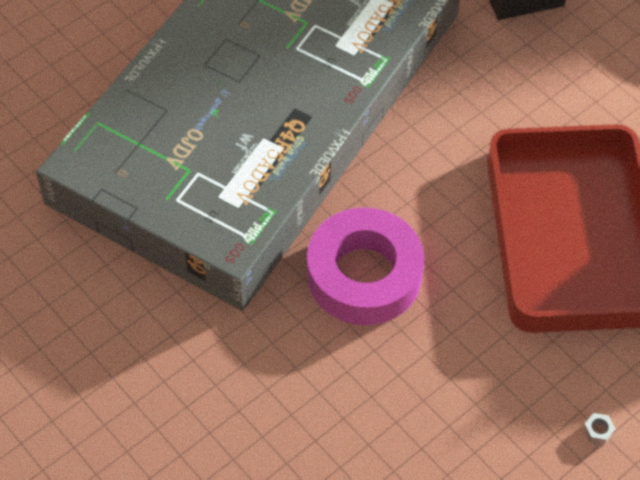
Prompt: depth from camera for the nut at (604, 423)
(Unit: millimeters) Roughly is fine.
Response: 711

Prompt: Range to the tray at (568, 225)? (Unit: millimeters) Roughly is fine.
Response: 773

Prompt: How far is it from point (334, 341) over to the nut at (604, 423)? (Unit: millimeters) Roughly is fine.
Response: 141

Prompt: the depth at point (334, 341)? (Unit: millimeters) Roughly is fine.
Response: 737

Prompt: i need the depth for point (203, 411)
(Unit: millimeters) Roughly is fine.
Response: 715

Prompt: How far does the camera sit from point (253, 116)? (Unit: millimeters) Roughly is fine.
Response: 772

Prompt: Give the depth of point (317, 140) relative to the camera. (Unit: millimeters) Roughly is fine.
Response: 764

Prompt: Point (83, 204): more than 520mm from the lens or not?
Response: yes

